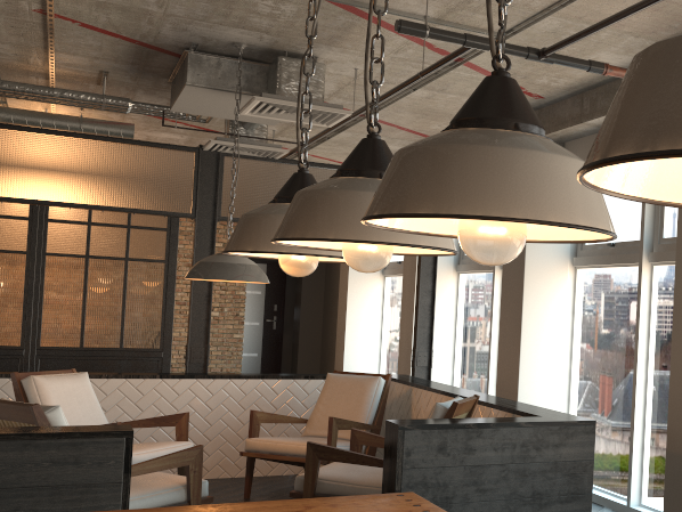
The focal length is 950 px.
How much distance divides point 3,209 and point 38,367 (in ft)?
4.65

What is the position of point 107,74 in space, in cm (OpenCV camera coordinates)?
(-163, -135, 826)

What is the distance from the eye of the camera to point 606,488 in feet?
23.2

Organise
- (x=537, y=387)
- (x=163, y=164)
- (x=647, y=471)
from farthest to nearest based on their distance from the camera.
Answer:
(x=163, y=164) → (x=537, y=387) → (x=647, y=471)

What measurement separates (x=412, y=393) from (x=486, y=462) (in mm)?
2767

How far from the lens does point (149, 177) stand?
29.8 feet

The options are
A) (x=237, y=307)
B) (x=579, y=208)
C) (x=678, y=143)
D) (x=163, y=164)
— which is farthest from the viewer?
(x=237, y=307)

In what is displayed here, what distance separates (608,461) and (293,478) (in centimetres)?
264

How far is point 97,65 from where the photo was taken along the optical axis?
805cm

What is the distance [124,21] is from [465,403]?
10.2ft

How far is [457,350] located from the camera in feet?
34.2

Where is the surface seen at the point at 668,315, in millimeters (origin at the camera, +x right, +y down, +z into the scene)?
(2203, 404, 6376)

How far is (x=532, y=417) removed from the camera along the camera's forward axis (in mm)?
5497

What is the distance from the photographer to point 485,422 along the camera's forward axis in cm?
526

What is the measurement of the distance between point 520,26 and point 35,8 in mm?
2890

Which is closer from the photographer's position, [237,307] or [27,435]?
[27,435]

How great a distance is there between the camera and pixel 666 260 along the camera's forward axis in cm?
639

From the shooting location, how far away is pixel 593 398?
7379 millimetres

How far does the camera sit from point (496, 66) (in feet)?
4.58

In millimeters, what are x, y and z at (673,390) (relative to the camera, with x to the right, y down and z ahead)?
(1869, 787, 5310)

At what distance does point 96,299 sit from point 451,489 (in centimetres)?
555

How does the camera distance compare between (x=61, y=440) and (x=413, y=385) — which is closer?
(x=61, y=440)

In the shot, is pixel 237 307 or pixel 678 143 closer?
pixel 678 143
